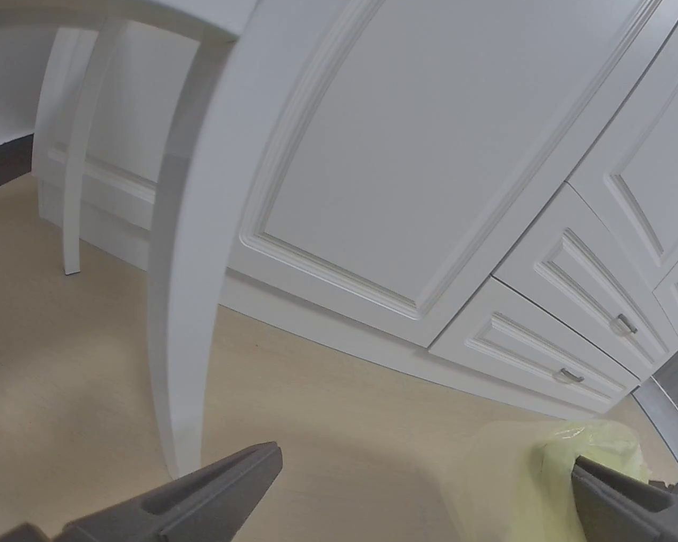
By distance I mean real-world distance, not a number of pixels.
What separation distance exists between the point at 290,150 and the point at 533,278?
1.332 ft

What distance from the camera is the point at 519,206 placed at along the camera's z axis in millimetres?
329

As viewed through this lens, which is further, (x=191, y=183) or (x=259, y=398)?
(x=259, y=398)

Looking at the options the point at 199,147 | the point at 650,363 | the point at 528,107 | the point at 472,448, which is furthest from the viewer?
the point at 650,363

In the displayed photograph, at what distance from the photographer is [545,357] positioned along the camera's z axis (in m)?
0.46

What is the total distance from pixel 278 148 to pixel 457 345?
0.42 m

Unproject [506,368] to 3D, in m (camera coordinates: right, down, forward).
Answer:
(0.343, 0.198, 0.476)

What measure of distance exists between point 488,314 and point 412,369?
18.8 cm

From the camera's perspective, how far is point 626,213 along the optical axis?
299 millimetres

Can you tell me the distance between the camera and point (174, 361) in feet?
0.41

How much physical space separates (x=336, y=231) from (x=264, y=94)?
29.7 centimetres

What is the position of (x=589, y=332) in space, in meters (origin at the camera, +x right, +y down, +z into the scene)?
(0.520, 0.114, 0.415)

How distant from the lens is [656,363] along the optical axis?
44.8cm

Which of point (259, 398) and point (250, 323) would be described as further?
point (250, 323)

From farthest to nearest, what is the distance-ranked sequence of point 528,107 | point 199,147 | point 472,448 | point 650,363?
point 650,363 → point 472,448 → point 528,107 → point 199,147

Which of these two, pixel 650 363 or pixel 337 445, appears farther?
pixel 650 363

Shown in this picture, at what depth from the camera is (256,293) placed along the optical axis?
17.49 inches

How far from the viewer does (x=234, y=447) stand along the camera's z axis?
28.2 centimetres

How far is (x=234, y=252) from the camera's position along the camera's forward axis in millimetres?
403

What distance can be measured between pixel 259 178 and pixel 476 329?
1.358ft

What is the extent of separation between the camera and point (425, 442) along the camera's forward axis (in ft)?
1.26

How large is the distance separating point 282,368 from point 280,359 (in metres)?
0.02

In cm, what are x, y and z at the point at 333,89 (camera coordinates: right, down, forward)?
(-1.5, -20.8, 29.7)
